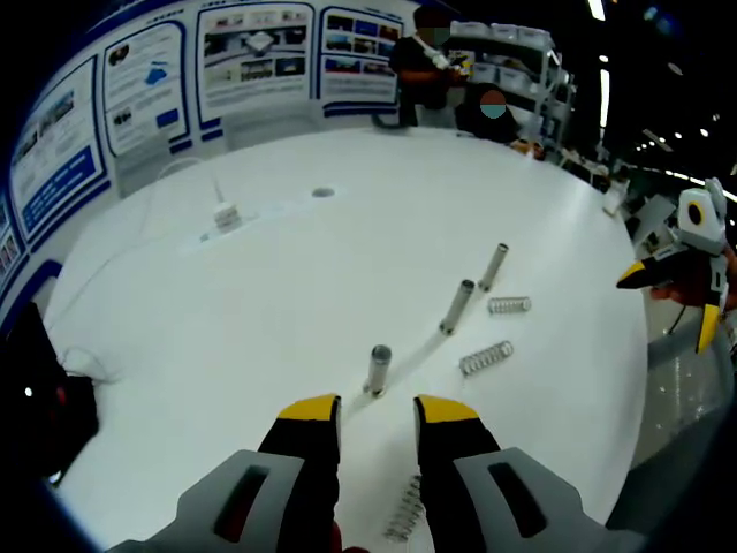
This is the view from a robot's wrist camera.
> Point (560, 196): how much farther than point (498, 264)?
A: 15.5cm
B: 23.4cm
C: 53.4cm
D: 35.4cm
D
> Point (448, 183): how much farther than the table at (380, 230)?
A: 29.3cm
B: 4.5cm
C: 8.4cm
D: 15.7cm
D
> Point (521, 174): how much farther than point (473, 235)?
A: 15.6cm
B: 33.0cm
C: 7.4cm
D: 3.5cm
B
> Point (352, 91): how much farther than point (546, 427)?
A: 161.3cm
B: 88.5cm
A
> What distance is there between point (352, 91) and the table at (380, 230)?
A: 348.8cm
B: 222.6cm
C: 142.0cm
B
